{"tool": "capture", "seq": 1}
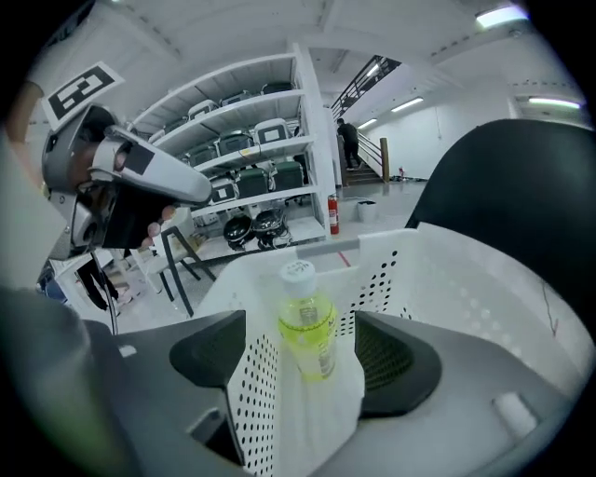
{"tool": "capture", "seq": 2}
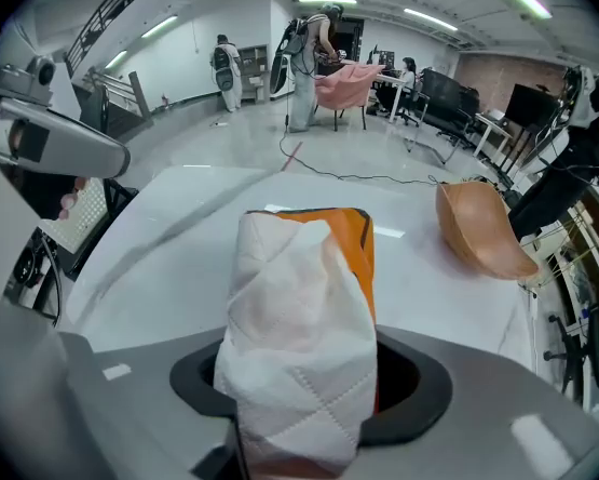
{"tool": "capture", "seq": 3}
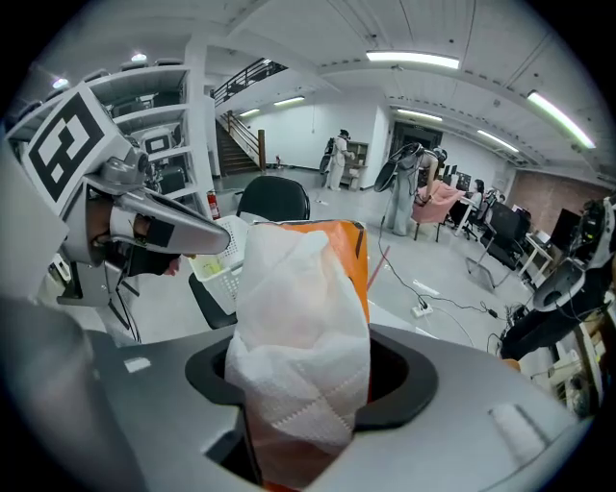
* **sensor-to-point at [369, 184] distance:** 157 inches.
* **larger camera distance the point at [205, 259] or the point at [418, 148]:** The point at [418, 148].
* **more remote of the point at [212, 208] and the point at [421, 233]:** The point at [421, 233].
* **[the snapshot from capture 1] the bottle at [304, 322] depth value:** 4 inches.
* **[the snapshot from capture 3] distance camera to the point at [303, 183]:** 134 inches.
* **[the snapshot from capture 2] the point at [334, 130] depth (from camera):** 68 inches.
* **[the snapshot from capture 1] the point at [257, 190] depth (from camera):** 48 inches.
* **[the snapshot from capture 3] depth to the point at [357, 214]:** 91 inches.
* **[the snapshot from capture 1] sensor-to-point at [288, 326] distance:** 4 inches.
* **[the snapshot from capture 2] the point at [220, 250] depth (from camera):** 10 inches.
